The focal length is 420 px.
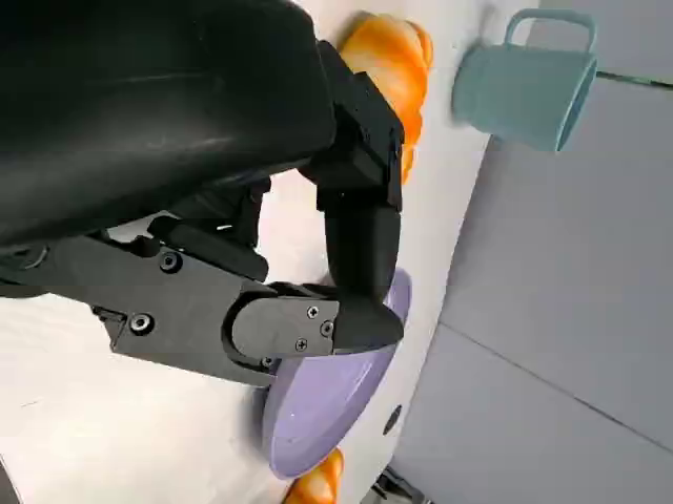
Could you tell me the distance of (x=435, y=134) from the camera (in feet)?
1.131

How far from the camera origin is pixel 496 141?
1.590 ft

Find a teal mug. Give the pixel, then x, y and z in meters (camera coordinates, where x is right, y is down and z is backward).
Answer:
(526, 85), at (0.126, -0.116, -0.282)

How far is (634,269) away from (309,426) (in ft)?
1.200

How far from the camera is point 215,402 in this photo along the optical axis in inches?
9.80

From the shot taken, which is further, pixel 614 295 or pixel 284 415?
pixel 614 295

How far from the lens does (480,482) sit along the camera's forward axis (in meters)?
0.622

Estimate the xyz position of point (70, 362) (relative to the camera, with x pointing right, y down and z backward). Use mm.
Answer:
(-106, 43, -160)

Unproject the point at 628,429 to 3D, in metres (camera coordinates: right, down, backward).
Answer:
(0.329, 0.204, -0.471)

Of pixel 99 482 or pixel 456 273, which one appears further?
pixel 456 273

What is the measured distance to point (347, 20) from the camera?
0.664 feet

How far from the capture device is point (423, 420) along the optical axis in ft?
2.167

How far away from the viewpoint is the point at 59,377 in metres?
0.158

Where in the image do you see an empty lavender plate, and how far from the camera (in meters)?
[327, 411], 0.374 meters

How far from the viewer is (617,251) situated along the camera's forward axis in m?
0.433

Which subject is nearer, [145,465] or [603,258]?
[145,465]

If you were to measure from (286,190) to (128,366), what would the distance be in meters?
0.114

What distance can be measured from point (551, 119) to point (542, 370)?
1.175 feet

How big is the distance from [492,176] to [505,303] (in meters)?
0.162
